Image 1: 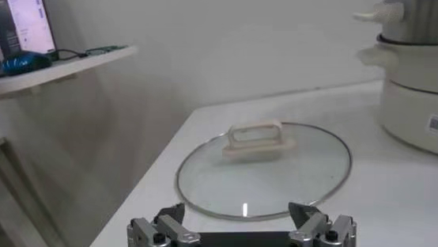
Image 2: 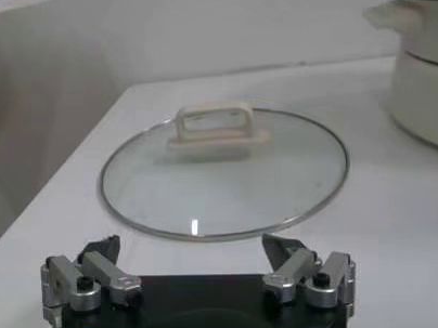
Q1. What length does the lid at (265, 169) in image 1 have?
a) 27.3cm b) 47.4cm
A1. a) 27.3cm

